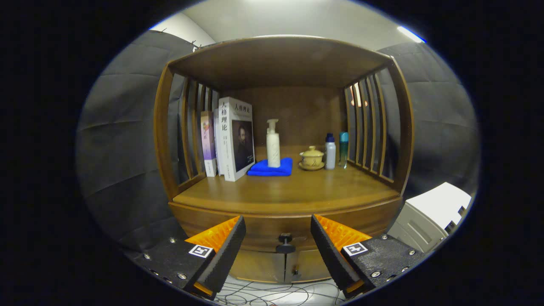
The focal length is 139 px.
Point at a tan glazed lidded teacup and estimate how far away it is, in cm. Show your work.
Location: (312, 158)
Opposite edges: (301, 158), (322, 158)
Apparent size = 322 - 301 = 21 px
Physical size ≈ 6.9 cm
Depth = focal length × physical size / apparent size = 139 × 6.9 / 21 = 45.7 cm
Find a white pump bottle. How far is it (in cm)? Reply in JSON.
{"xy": [273, 144], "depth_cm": 45.4}
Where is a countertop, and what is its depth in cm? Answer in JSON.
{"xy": [289, 189], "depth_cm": 32.8}
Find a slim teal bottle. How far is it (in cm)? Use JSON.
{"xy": [343, 148], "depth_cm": 46.1}
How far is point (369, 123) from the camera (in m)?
0.370
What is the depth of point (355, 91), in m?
0.391
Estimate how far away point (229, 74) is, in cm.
33.8
